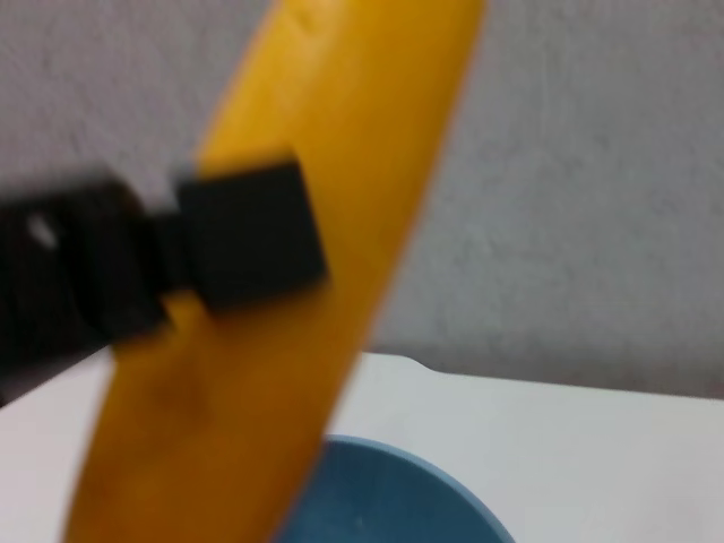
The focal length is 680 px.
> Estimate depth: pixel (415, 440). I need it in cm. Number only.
52.3
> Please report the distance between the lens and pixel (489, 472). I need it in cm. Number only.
46.9
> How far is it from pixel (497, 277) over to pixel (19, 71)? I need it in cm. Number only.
62.4
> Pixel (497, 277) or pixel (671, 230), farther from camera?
pixel (497, 277)
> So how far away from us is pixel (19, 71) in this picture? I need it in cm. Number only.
82.1
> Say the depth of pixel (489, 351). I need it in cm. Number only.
61.9
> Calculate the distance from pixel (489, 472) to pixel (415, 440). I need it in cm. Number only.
7.1
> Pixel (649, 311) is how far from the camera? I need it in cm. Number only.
52.4
